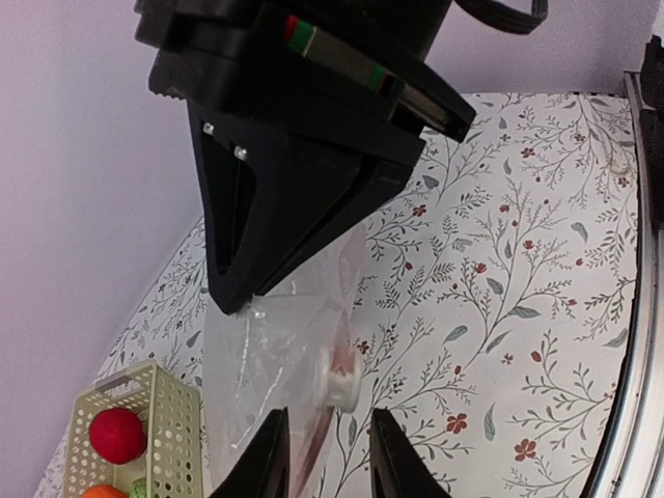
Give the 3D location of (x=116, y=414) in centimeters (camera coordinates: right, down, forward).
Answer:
(-27.4, 22.0, 36.4)

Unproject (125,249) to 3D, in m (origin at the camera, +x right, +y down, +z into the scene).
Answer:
(-0.388, 0.010, 0.598)

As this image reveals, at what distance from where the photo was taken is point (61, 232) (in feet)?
1.65

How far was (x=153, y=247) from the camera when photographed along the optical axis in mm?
642

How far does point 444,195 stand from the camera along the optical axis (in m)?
0.41

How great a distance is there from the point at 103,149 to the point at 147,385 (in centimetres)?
42.6

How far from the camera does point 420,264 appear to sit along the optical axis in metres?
0.37

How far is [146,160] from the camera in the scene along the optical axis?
1.994 feet

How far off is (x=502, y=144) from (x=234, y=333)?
16.86 inches

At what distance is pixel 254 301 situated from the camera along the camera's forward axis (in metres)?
0.12

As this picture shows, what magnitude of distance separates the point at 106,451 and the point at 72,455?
0.08 meters

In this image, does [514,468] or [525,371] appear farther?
[525,371]

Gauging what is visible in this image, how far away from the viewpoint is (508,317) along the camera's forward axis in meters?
0.29

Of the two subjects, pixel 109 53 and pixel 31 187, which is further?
pixel 109 53

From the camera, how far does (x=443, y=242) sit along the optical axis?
14.77 inches

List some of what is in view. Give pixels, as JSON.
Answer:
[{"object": "clear zip-top bag", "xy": [259, 353]}, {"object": "pink zipper", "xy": [337, 342]}]

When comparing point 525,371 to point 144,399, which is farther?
point 144,399

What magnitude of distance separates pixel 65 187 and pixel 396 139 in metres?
0.64
